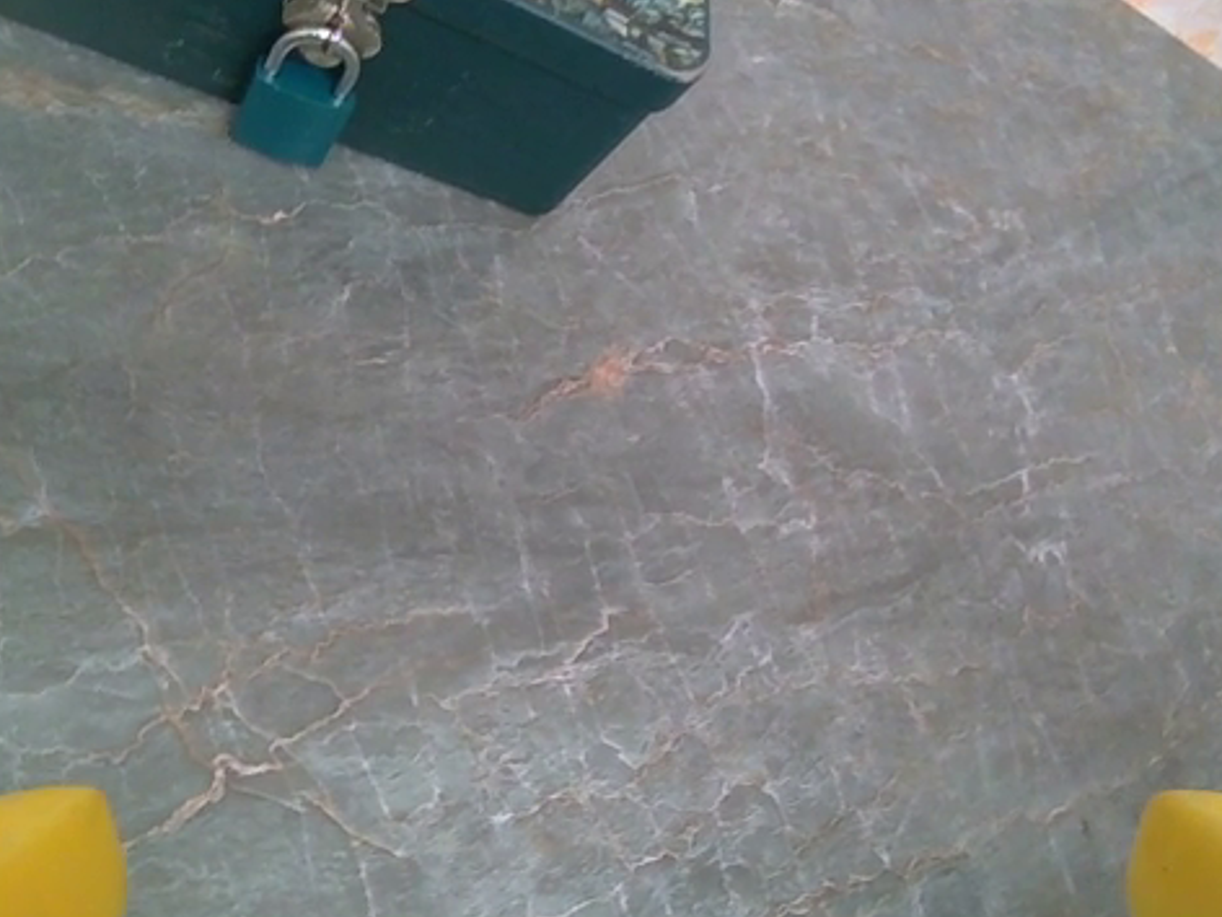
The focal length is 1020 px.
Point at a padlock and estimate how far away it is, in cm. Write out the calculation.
Pixel: (293, 115)
Edge pixels: (254, 71), (351, 114)
Size in the image = √((351 - 254)² + (114 - 71)²) = 106 px
Actual size ≈ 2.4 cm
Depth = focal length × actual size / size in the image = 1020 × 2.4 / 106 = 23.1 cm
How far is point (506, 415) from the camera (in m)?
0.281
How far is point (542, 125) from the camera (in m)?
0.268
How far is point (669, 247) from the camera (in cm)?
33.6
